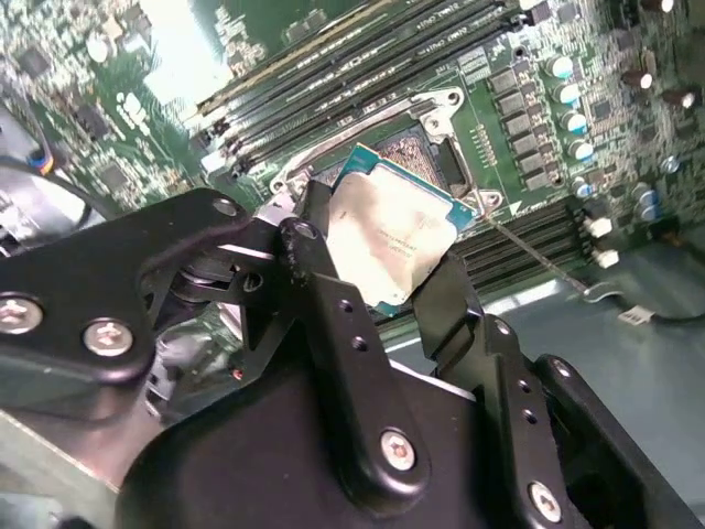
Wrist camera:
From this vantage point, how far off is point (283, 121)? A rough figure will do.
About 20 cm.

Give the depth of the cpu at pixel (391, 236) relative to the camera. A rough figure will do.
15 cm, roughly.

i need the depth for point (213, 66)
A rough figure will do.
Maybe 19 cm.

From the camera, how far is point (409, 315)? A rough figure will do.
Somewhere near 26 cm.

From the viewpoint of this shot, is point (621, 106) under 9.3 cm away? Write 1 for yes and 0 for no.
0

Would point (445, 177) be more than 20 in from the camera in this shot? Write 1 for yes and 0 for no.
0

